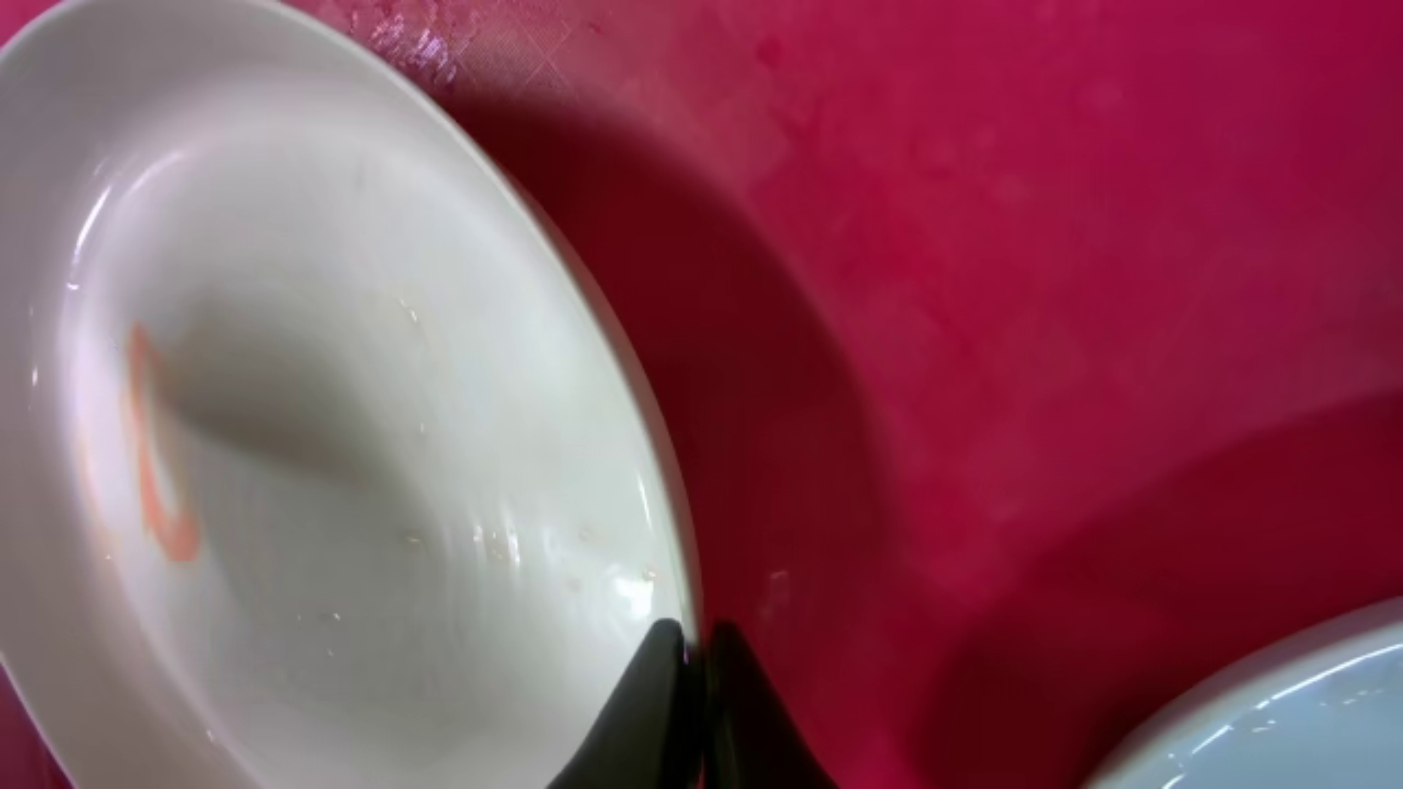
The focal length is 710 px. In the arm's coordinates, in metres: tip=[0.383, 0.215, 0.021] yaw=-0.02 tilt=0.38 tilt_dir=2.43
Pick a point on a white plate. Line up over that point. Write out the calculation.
White plate: at (347, 555)
Going straight down, the gripper lands at: (743, 567)
Offset right in the image: about -0.068 m
Offset up in the image: about 0.000 m
Image right, in the arm's axes = (cos(yaw), sin(yaw)) = (cos(-0.02), sin(-0.02)) = (1.000, -0.020)
Image up, in the arm's axes = (-sin(yaw), cos(yaw)) = (0.020, 1.000)
Move = offset right * image right + offset up * image up = -0.068 * (1.000, -0.020) + 0.000 * (0.020, 1.000) = (-0.068, 0.001) m
Target = tip + move = (0.383, 0.215) + (-0.068, 0.001) = (0.315, 0.216) m
Length of the move = sqrt((-0.068)^2 + 0.001^2) = 0.068 m
Lined up before the move (within 0.02 m)? 0.068 >= 0.02, so no
